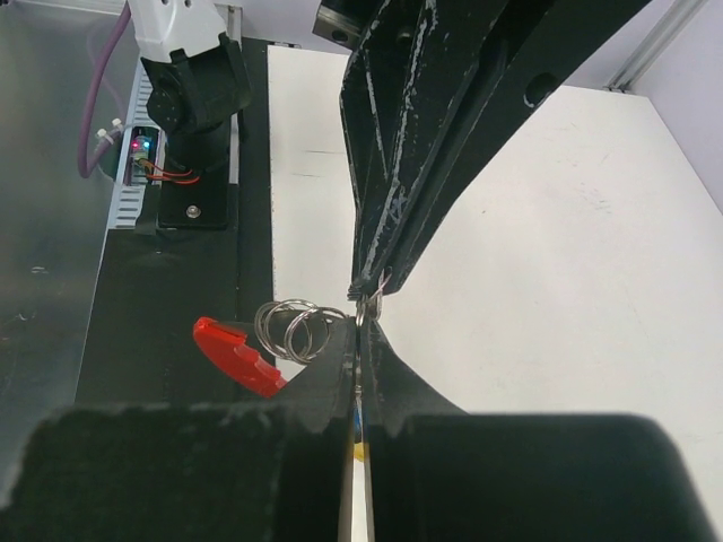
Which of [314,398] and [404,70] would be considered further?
[404,70]

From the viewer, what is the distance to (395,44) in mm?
145

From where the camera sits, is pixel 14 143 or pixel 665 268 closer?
pixel 14 143

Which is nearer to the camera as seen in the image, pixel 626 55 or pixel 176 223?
pixel 176 223

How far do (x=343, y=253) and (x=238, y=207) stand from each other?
0.13m

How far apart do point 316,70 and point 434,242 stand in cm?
32.4

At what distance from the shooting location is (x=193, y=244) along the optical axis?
0.45 m

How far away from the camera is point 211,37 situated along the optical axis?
14.87 inches

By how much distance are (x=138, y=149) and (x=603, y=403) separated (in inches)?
23.29

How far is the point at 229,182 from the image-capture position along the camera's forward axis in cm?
50.0

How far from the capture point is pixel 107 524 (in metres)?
0.03

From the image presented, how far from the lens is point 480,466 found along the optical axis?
0.103 feet

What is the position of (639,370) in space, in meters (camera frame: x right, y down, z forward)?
(0.322, 0.109, 0.507)

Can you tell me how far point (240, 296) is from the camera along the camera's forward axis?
439 mm

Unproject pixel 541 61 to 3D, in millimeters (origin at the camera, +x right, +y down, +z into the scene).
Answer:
(48, -58, 117)

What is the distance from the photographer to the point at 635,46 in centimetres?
82.7

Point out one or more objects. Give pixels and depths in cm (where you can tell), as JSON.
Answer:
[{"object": "keyring", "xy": [360, 318]}, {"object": "red key", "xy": [235, 350], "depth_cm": 18.1}]

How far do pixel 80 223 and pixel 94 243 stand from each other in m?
0.03
